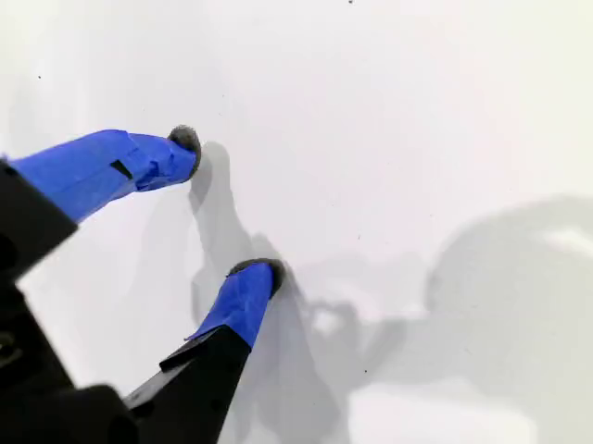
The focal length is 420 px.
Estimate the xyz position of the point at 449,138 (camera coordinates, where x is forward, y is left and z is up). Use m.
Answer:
(0.114, -0.041, 0.023)

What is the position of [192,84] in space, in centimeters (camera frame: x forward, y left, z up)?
(16.0, 4.1, 5.2)

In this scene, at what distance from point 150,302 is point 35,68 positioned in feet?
0.45

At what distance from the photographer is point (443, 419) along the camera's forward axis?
0.420ft

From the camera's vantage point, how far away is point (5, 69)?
232mm

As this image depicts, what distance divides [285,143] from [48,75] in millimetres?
146

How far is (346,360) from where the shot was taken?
5.61 inches

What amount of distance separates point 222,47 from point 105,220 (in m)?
0.10

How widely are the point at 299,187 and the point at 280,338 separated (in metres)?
0.06

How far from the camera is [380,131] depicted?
12.4 cm

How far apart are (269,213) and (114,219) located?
9.1 cm

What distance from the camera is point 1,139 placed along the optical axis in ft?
0.80

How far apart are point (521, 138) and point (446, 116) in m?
0.02

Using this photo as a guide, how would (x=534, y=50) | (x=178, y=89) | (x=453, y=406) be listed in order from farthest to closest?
(x=178, y=89), (x=453, y=406), (x=534, y=50)

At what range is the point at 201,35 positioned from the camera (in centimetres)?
15.4

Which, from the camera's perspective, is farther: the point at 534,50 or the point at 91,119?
the point at 91,119

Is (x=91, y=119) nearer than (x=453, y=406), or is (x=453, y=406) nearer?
(x=453, y=406)

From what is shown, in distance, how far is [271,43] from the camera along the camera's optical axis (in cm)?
13.9

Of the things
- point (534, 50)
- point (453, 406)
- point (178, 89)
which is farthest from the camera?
point (178, 89)

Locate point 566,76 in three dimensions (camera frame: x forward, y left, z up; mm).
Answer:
(97, -62, 34)

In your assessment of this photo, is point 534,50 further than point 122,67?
No

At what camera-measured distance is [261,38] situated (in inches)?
5.53

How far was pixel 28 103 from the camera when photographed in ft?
0.73
